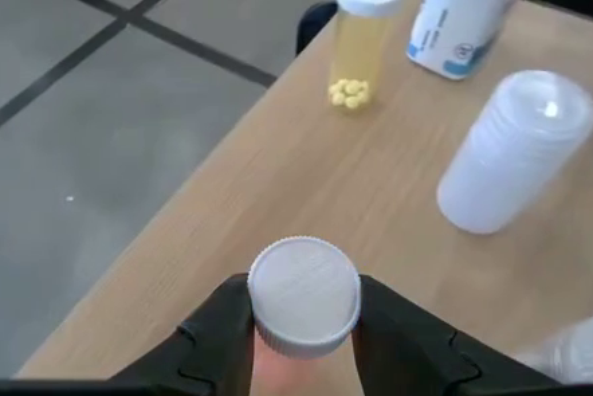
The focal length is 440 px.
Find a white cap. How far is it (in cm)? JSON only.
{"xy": [302, 294], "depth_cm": 10.0}
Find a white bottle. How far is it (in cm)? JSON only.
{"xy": [515, 151], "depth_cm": 14.2}
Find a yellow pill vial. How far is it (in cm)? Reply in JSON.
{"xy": [365, 43], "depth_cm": 18.8}
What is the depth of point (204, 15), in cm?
180.2
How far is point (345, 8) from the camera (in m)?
0.175
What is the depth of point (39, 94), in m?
1.574
